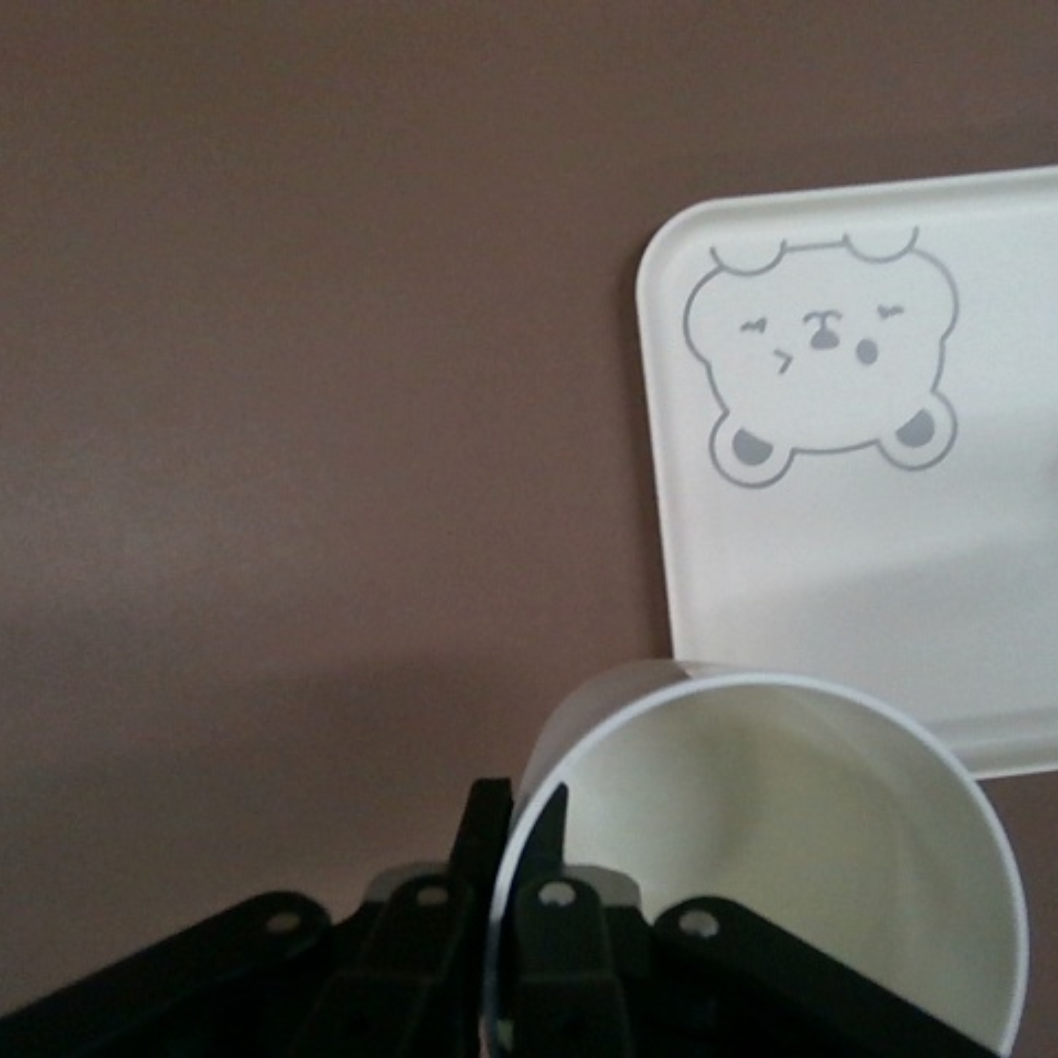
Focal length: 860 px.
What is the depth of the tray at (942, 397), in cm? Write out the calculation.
True size ≈ 22.2 cm
Edges: (947, 179), (1008, 771)
Apparent size = √((1008 − 947)² + (771 − 179)²) = 595 px
Distance = focal length × true size / apparent size = 860 × 22.2 / 595 = 32.1 cm
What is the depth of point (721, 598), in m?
0.319
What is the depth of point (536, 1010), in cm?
8.8
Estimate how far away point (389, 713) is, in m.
0.323
